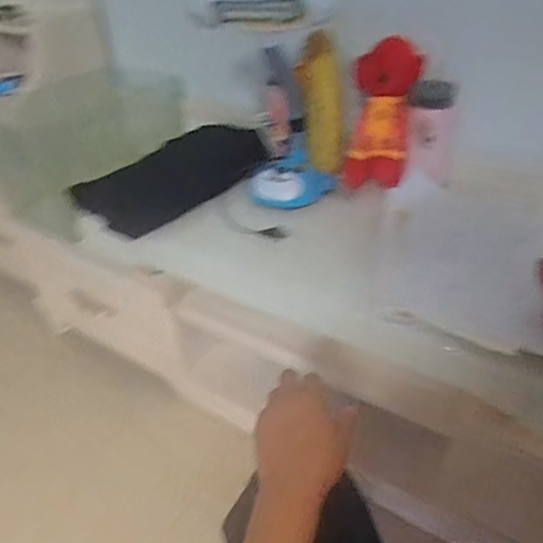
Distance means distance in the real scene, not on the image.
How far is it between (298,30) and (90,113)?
0.666 metres

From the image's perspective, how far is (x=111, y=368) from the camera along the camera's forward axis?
1.362 meters

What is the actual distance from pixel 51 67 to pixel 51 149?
7.75 inches

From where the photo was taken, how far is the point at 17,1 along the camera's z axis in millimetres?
1166

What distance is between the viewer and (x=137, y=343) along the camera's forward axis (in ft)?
3.675

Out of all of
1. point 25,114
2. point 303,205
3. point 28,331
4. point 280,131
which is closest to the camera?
point 303,205

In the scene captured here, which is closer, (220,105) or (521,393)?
(521,393)

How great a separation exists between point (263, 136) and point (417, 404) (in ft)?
2.026

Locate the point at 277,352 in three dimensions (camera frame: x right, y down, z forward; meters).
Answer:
(0.010, 0.145, 0.891)

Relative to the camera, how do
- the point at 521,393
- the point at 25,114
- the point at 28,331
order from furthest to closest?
the point at 28,331 → the point at 25,114 → the point at 521,393

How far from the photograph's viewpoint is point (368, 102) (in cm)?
84.4

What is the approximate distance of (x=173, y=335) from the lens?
1024mm

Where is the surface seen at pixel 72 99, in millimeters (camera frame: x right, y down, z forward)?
(-488, -422, 1221)

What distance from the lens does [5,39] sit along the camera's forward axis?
4.002 feet

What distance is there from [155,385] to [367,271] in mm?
735

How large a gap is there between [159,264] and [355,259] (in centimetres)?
34.4

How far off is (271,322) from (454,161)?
41.4 cm

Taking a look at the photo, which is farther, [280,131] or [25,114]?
[25,114]

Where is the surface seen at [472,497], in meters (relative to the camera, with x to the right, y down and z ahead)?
(0.313, 0.350, 0.773)

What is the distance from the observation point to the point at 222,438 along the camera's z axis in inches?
42.58

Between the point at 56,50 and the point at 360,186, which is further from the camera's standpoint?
the point at 56,50

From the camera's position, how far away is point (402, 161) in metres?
0.890

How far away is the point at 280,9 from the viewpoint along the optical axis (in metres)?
0.791
